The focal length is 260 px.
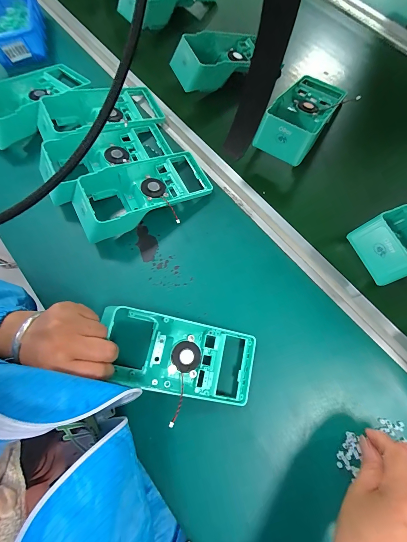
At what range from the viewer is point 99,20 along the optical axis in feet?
1.634

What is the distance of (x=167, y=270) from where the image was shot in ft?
1.190

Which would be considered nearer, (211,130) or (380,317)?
(380,317)

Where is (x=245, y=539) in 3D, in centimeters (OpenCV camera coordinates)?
(4.5, 28.7, 28.1)

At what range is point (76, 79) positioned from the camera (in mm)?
466

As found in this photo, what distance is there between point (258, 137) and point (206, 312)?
27.0 cm

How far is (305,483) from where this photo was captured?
287 mm

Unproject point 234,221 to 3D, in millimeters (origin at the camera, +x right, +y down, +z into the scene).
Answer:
(44, -72, 382)

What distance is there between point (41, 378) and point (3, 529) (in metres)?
0.093

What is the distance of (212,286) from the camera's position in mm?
355

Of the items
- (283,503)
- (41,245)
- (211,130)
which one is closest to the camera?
(283,503)

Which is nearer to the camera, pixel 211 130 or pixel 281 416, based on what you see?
pixel 281 416

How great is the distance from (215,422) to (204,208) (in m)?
0.283

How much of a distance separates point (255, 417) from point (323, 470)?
3.41 inches

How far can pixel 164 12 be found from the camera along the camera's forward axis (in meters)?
0.486

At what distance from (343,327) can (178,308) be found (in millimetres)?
213

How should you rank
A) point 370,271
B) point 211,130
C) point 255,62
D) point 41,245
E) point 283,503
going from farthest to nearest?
point 211,130 → point 41,245 → point 370,271 → point 283,503 → point 255,62

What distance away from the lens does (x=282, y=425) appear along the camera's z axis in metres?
0.305

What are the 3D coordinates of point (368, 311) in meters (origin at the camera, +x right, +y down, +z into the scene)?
(0.212, 0.053, 0.339)

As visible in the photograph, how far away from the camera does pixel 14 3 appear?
48.4 centimetres

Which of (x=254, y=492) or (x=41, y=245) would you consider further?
(x=41, y=245)

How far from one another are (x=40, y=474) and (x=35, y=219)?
0.314 metres

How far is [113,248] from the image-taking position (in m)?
0.376
